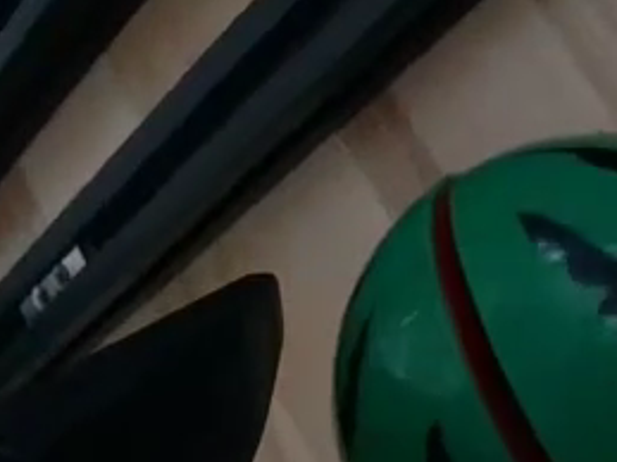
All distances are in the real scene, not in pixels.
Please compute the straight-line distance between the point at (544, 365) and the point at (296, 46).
Approximately 8.2 centimetres
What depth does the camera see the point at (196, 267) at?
Approximately 18.5 centimetres
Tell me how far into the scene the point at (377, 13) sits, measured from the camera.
Approximately 12.2 centimetres
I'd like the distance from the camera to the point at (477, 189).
Approximately 8.4 centimetres
